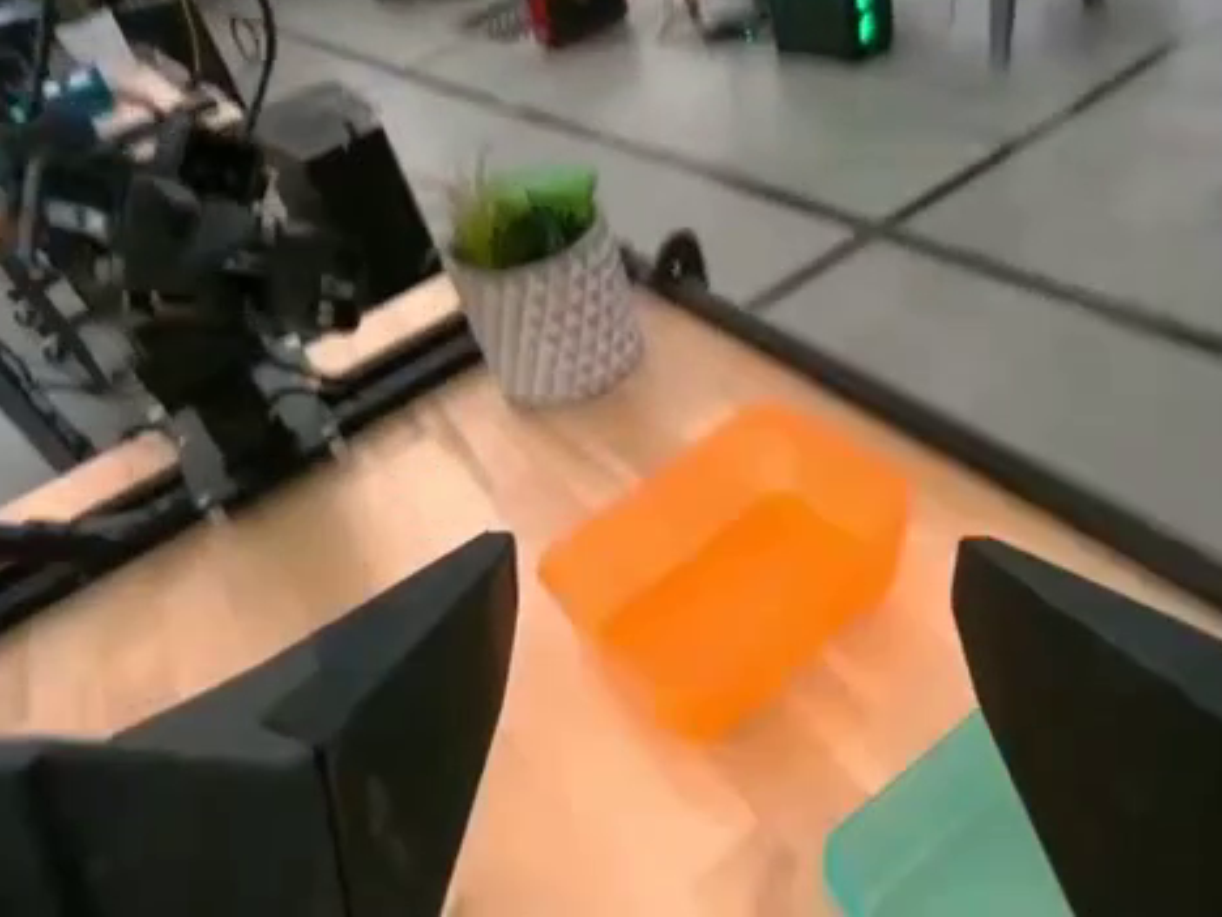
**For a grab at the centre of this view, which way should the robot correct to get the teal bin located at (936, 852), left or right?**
Right

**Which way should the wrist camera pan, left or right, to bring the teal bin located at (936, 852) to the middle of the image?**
Right

